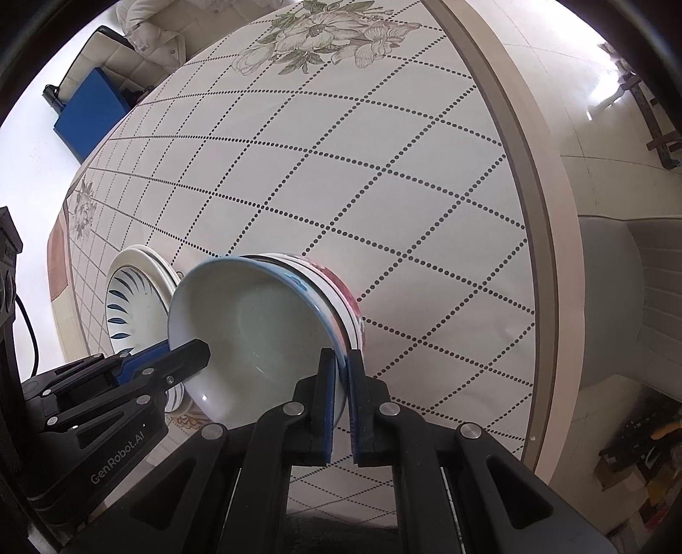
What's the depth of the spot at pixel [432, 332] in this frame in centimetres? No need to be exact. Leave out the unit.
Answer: 18
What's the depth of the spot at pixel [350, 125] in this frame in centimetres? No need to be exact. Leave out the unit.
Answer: 17
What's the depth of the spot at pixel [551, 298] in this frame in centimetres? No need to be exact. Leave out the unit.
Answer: 15
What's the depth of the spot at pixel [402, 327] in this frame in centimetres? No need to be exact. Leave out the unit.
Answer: 19
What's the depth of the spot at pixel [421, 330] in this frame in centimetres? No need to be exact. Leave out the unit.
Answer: 19
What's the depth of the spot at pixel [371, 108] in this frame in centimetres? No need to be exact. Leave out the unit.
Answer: 17
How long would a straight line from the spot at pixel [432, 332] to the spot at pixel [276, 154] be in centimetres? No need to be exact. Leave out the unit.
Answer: 19
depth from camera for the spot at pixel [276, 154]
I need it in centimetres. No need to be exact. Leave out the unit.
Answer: 19
